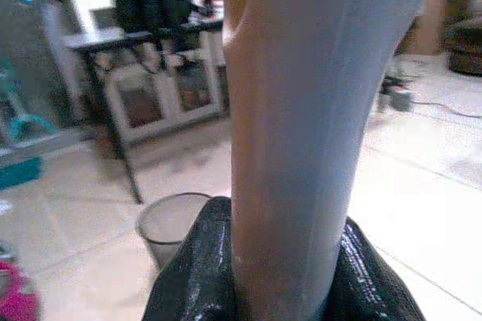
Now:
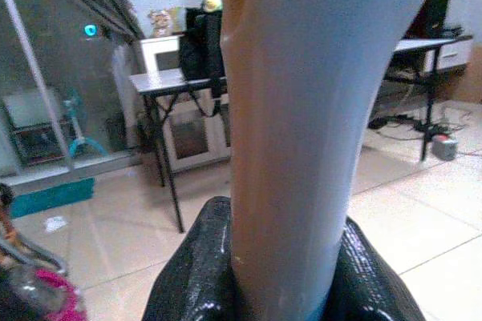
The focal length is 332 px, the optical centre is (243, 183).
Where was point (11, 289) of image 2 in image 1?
out of view
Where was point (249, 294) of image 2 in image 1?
on the gripper
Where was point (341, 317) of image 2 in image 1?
on the gripper
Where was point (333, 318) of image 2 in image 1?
on the gripper
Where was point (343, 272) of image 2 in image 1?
on the gripper
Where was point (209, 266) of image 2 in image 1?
on the gripper
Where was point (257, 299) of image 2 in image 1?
on the gripper
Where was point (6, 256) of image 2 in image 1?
out of view
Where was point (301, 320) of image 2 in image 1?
on the gripper
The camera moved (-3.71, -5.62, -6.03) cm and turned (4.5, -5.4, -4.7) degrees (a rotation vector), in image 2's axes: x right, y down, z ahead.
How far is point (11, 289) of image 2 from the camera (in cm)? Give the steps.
Same point in image 1: out of view, so can't triangulate
Depth ≈ 88.0 cm
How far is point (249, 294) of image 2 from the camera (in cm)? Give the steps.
Same point in image 1: it moves with the camera, so can't triangulate
Depth ≈ 6.3 cm
